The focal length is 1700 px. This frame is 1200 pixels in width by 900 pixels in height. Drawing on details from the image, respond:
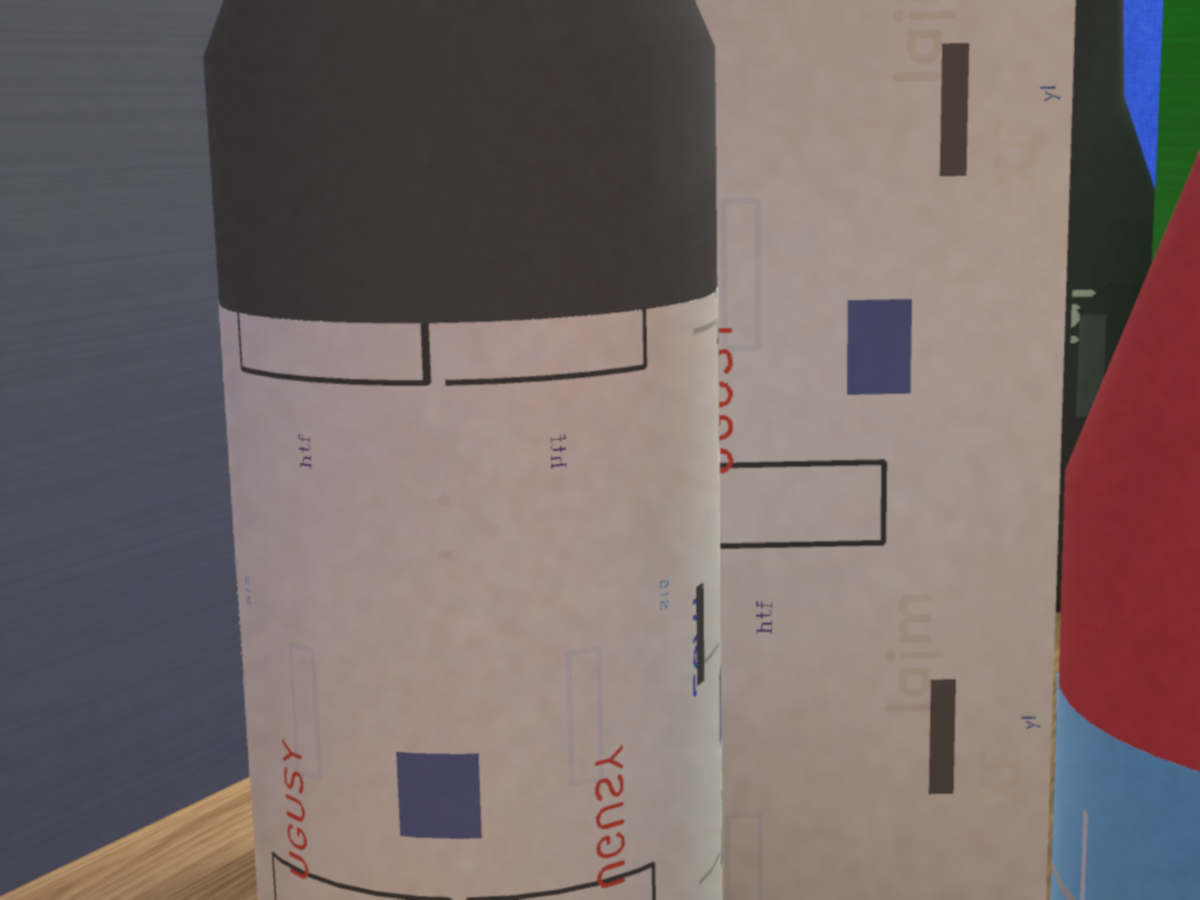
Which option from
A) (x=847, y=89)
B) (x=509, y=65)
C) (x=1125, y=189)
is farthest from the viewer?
(x=1125, y=189)

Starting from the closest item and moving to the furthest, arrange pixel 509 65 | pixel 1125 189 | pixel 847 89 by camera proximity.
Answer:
pixel 509 65 < pixel 847 89 < pixel 1125 189

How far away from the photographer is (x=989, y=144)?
33.9cm

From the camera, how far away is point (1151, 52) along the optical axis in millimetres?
2975

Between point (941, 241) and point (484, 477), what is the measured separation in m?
0.149

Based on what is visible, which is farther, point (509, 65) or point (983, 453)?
point (983, 453)

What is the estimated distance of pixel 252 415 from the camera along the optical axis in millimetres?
242

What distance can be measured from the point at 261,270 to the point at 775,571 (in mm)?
156

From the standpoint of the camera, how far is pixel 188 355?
0.729m

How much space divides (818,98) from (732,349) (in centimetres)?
5.3

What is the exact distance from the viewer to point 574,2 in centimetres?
22.4

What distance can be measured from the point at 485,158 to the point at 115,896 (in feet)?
0.804

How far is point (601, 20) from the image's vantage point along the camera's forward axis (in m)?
0.225

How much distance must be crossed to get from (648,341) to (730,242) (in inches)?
4.39

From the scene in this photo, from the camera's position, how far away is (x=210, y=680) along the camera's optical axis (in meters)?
0.758

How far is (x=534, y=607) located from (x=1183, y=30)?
0.204 m

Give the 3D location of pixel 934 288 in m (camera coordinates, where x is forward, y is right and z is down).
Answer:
(0.345, 0.068, -0.033)

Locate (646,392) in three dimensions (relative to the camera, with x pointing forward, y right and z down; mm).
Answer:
(238, 7, -8)

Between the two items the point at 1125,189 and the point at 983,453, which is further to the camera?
the point at 1125,189

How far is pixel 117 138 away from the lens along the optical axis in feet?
2.250

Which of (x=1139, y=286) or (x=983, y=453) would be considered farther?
(x=1139, y=286)

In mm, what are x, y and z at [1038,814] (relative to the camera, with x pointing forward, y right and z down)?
(368, 95, 79)

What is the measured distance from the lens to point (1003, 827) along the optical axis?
36.8 cm
